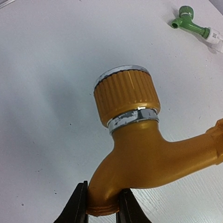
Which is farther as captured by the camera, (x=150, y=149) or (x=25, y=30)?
(x=25, y=30)

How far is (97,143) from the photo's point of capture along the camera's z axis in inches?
8.90

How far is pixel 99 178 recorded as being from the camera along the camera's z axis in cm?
7.8

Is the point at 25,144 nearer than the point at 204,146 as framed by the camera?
No

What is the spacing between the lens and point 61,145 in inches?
8.44

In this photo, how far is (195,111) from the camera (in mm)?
276

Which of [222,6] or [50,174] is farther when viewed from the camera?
[222,6]

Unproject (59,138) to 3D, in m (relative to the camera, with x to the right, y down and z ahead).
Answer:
(-0.074, 0.039, 0.216)

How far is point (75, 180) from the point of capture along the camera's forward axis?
0.21m

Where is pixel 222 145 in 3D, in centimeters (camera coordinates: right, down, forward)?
(5.8, 1.8, 6.8)

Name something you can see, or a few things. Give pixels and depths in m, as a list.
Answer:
- orange-yellow faucet (145, 148): 0.073 m
- white fitting (215, 38): 0.293 m
- green faucet (189, 23): 0.301 m
- ribbed knob (126, 95): 0.076 m

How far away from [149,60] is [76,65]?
134 mm

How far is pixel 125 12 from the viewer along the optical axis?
0.30 metres

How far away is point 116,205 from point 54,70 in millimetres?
222

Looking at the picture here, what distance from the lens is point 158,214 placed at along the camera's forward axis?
0.22m

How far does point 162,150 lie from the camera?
0.07 m

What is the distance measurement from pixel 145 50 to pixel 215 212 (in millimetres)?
369

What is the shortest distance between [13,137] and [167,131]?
245 mm
